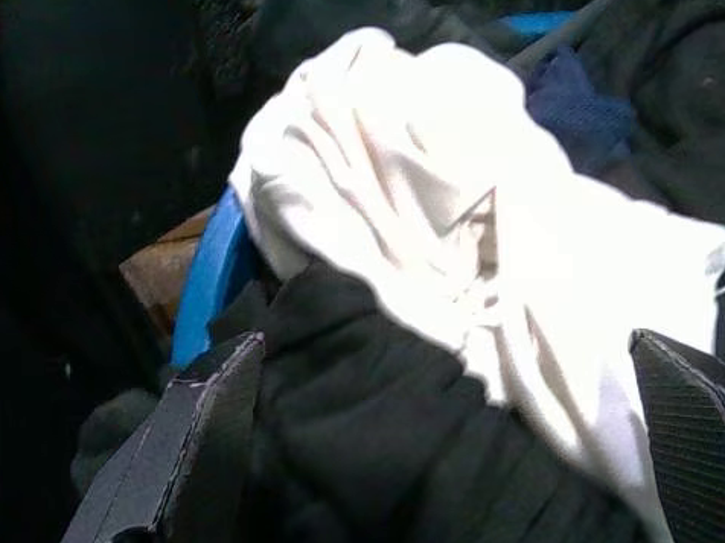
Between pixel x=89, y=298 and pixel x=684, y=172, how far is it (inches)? 13 in
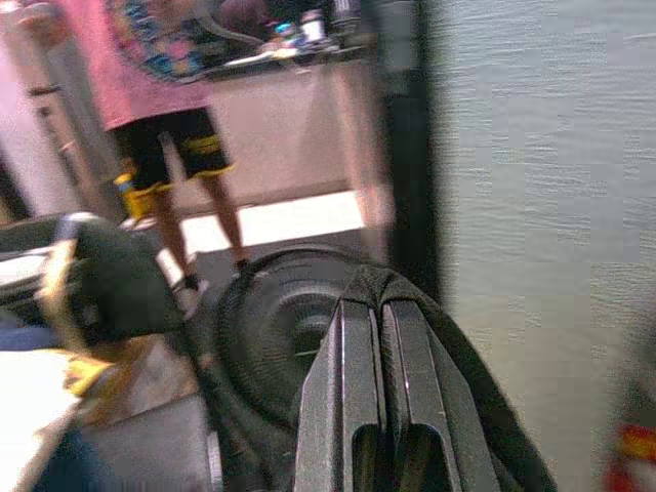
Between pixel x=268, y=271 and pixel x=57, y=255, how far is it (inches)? 11 in
